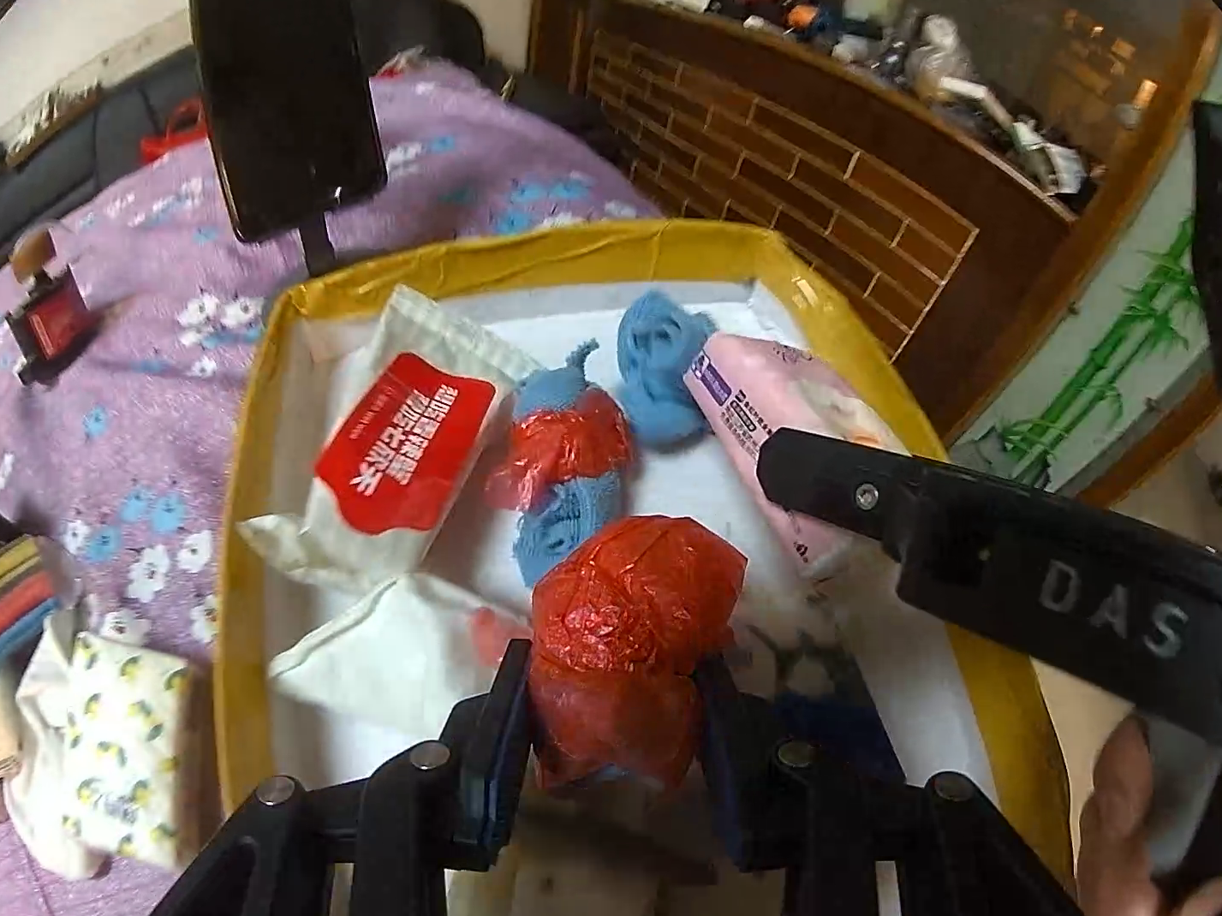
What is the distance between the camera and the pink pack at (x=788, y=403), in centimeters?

I'd say 13.6 cm.

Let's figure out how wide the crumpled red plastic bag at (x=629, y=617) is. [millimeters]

39 mm, roughly.

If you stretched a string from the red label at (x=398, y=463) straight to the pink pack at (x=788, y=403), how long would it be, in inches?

Straight line: 4.4 in.

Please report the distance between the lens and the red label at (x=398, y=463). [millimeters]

Close to 143 mm.

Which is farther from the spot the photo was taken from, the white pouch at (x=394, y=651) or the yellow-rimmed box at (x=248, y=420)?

Looks like the yellow-rimmed box.

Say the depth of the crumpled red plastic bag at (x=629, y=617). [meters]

About 0.103 m from the camera.

